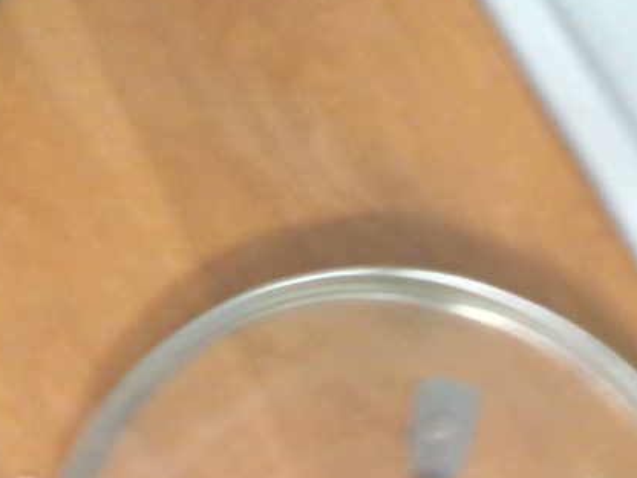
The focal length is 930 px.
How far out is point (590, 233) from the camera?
0.241m

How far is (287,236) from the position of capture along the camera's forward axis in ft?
0.779

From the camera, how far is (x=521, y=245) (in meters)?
0.239

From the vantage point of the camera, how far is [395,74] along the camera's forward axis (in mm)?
250

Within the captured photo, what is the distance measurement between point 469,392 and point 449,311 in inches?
0.80

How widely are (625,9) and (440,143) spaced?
2.64 inches

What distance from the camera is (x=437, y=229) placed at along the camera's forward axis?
24.0cm

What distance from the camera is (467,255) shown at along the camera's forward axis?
238 mm

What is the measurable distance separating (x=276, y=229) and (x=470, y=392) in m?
0.063

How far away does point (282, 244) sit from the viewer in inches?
9.33

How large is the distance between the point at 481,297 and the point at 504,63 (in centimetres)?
6.6

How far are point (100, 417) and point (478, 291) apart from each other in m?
0.096

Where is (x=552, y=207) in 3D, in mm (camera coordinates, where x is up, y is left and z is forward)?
(8, -60, 242)

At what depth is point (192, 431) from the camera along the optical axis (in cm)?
22.3

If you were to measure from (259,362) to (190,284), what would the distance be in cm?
2.7

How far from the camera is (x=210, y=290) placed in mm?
233

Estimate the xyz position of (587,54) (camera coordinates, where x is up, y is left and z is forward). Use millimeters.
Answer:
(50, -73, 259)

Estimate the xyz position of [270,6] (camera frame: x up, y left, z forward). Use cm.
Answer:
(6.3, 1.3, 25.4)
